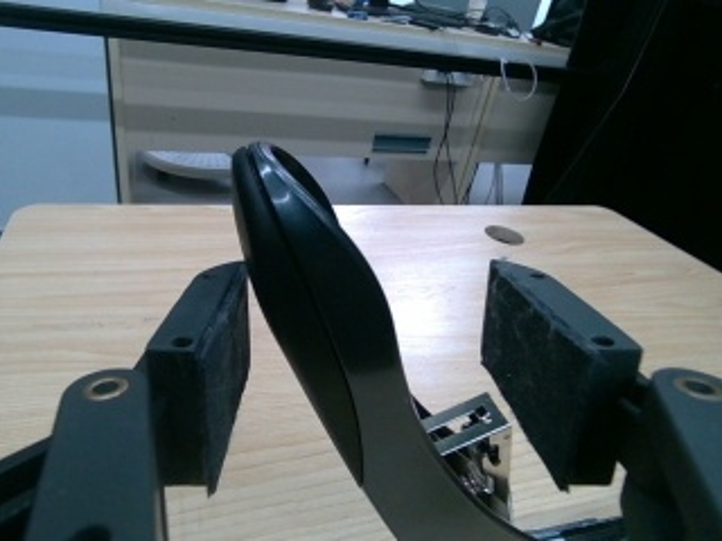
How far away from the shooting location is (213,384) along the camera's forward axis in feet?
0.241

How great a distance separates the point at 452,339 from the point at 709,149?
134.4cm

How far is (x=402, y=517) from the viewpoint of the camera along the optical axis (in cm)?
9.9

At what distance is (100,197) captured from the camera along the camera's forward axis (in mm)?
1369

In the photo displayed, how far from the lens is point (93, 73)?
1.194m

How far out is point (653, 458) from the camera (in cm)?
6.8

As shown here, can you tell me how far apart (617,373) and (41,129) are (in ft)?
4.871

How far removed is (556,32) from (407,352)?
182.2 cm

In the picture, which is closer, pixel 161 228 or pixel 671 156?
pixel 161 228

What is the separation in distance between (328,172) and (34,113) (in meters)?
1.389

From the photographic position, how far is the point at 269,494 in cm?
26.6

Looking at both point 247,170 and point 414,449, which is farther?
point 414,449

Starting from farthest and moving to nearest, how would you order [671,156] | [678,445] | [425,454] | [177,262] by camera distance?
1. [671,156]
2. [177,262]
3. [425,454]
4. [678,445]

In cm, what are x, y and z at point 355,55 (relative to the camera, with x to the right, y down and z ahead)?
(-1.6, -52.1, 118.3)

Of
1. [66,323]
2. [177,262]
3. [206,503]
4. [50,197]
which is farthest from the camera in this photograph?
[50,197]

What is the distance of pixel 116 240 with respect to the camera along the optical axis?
452 millimetres

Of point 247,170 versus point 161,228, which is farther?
point 161,228

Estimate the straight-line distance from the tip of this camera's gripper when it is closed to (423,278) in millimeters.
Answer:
391

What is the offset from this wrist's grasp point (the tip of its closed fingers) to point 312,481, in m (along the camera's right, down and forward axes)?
(-0.028, 0.114, 0.165)

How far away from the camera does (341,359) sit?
0.078 m

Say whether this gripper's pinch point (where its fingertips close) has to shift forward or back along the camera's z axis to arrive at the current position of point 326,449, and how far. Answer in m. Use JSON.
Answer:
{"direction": "forward", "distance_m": 0.186}

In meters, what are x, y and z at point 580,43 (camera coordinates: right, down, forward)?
(0.601, -0.625, 1.398)

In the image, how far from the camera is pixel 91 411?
5.7 cm

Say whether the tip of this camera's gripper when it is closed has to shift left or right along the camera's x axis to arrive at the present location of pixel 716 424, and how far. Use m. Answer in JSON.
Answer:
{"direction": "right", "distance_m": 0.042}

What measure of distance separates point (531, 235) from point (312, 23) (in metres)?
0.965

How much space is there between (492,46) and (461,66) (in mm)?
264

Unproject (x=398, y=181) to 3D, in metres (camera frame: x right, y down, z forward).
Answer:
(0.168, -0.416, 2.311)
